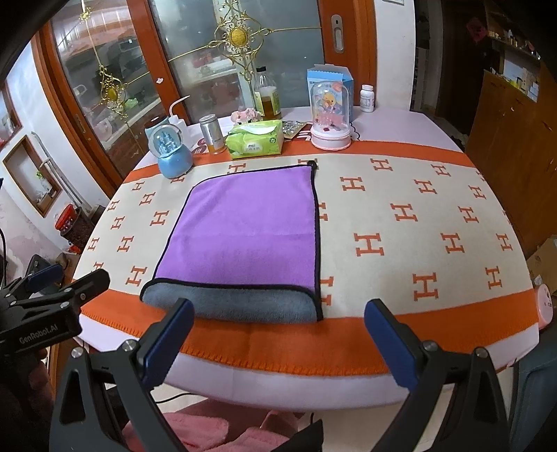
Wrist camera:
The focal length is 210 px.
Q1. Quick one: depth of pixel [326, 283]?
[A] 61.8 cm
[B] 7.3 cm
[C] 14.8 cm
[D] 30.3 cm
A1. [D]

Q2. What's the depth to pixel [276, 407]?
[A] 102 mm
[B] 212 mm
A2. [B]

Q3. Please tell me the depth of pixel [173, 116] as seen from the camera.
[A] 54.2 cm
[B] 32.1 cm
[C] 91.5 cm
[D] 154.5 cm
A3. [A]

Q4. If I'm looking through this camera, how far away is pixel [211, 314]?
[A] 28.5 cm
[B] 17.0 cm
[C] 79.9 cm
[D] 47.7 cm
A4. [A]

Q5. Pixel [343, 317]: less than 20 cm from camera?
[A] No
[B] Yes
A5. [A]

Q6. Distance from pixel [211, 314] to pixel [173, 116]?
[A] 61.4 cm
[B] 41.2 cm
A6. [A]

